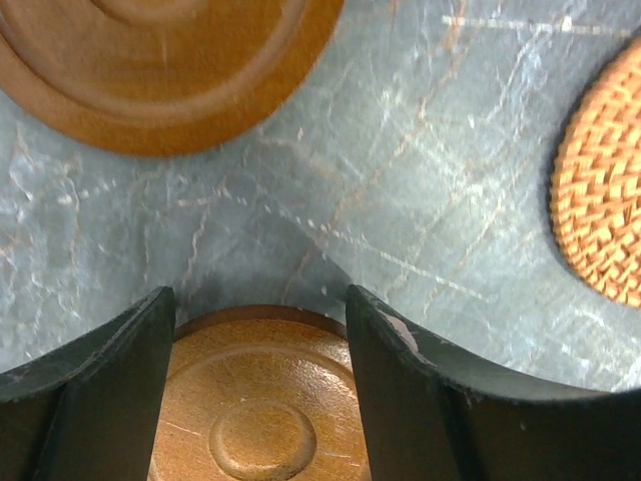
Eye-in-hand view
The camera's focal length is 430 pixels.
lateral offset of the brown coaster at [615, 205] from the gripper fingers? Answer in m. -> Approximately 0.113 meters to the right.
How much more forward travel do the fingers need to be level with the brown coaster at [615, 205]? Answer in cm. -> Close to 1.4 centimeters.
